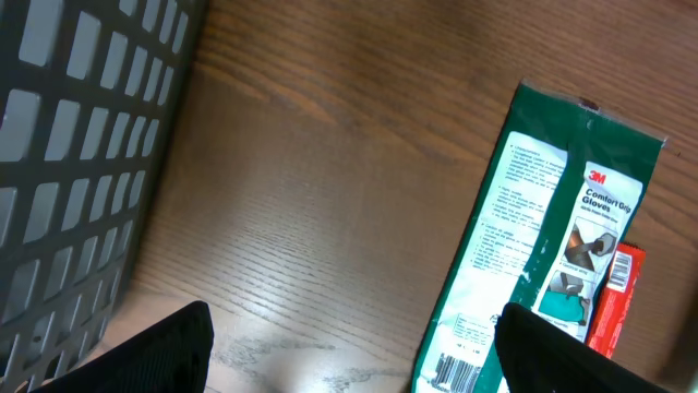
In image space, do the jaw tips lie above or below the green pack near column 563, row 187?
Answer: below
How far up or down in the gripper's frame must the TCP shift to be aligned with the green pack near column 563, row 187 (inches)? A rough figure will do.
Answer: 2 inches down
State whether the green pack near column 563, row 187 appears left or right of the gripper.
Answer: right
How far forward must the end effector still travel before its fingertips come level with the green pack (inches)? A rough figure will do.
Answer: 8 inches
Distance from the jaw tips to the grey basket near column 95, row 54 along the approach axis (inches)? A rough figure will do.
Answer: 4 inches
